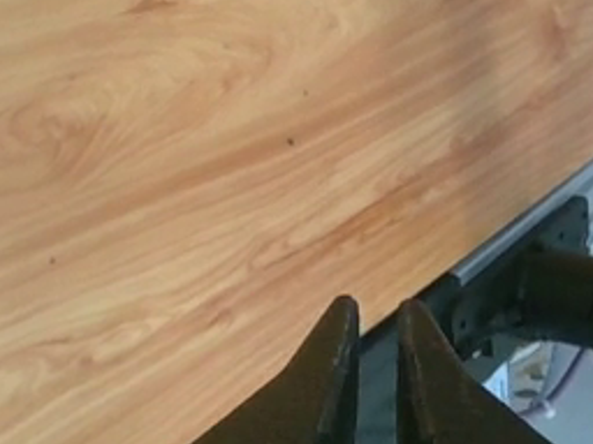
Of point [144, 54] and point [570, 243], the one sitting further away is point [570, 243].
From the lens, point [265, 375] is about 444mm away.
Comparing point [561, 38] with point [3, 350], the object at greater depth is point [561, 38].
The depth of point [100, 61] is 344mm.
